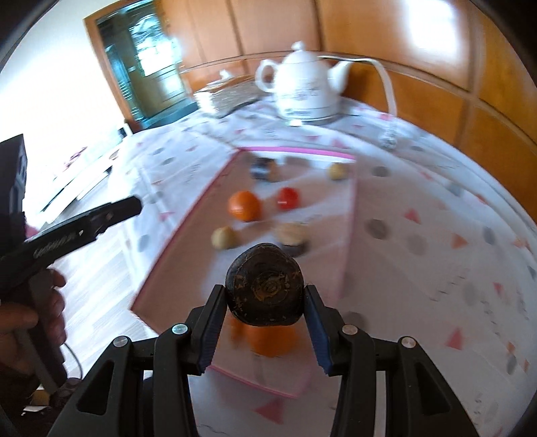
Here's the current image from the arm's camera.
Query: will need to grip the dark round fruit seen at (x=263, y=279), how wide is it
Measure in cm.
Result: 4.5 centimeters
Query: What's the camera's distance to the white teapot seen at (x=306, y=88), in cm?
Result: 33.8 centimeters
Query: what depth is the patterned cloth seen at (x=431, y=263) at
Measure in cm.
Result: 18.2 centimeters
